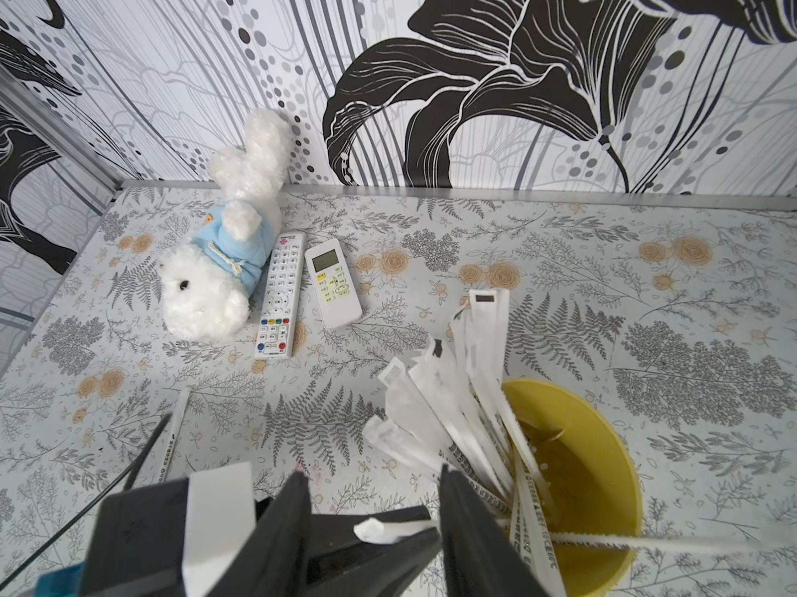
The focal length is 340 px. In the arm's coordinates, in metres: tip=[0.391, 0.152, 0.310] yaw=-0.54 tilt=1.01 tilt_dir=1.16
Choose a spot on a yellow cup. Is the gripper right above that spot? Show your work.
Yellow cup: at (591, 475)
Going straight down, the gripper lands at: (434, 504)
Offset right in the picture ≈ 0.116 m
Offset up in the picture ≈ 0.016 m
Picture right, in the arm's axes = (cos(yaw), sin(yaw)) = (cos(-0.54), sin(-0.54)) = (0.858, -0.514)
Picture up, in the arm's axes = (-sin(yaw), cos(yaw)) = (0.514, 0.858)
Move = offset right × picture right + offset up × picture up = 0.116 × (0.858, -0.514) + 0.016 × (0.514, 0.858) = (0.108, -0.046) m
Target = tip + move = (0.391, 0.152) + (0.108, -0.046) = (0.499, 0.106) m
Length of the move = √(0.108² + (-0.046)²) = 0.117 m
Lined up (within 0.02 m)? 0.117 ≥ 0.02, so no
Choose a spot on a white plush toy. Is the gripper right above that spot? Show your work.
White plush toy: at (212, 268)
Going straight down, the gripper lands at: (434, 504)
Offset right in the picture ≈ -0.250 m
Offset up in the picture ≈ 0.236 m
Picture right, in the arm's axes = (cos(yaw), sin(yaw)) = (cos(-0.54), sin(-0.54)) = (0.858, -0.514)
Picture up, in the arm's axes = (-sin(yaw), cos(yaw)) = (0.514, 0.858)
Move = offset right × picture right + offset up × picture up = -0.250 × (0.858, -0.514) + 0.236 × (0.514, 0.858) = (-0.093, 0.331) m
Target = tip + move = (0.391, 0.152) + (-0.093, 0.331) = (0.298, 0.483) m
Length of the move = √((-0.093)² + 0.331²) = 0.344 m
Lined up (within 0.02 m)? 0.344 ≥ 0.02, so no
